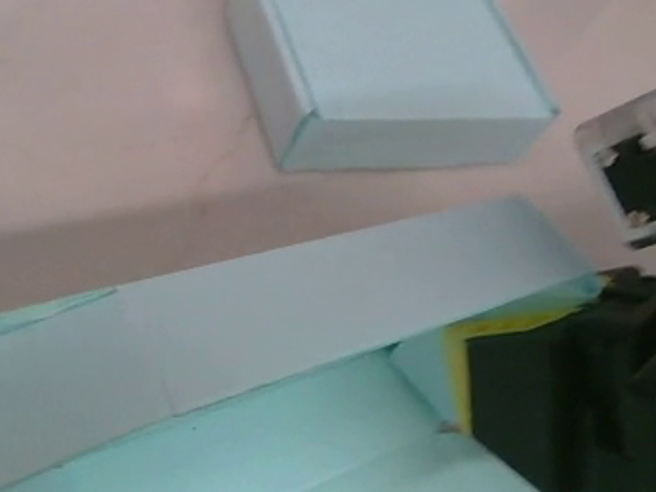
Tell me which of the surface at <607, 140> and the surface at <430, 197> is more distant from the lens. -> surface at <430, 197>
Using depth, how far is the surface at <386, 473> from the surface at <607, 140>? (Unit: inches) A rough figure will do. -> 6
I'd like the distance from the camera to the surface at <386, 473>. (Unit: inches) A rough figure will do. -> 12
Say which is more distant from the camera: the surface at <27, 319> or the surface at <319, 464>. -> surface at <319, 464>
